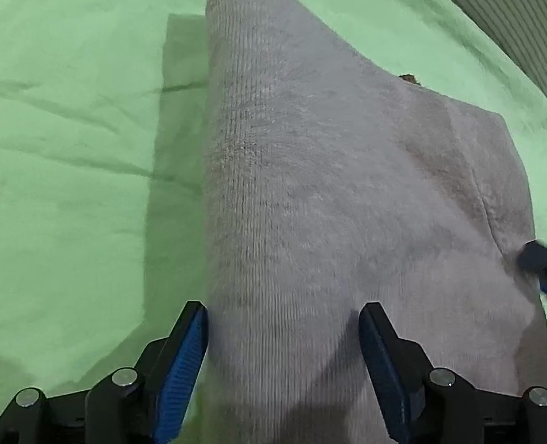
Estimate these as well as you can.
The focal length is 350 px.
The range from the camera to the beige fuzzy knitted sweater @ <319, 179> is 13.9 centimeters.
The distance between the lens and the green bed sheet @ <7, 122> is 13.8 centimeters.
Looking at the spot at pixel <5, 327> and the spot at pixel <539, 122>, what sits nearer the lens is the spot at pixel <5, 327>.
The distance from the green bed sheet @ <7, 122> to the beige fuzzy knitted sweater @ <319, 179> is 16.2 centimeters.
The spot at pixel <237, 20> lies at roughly 14.9 centimeters from the camera.
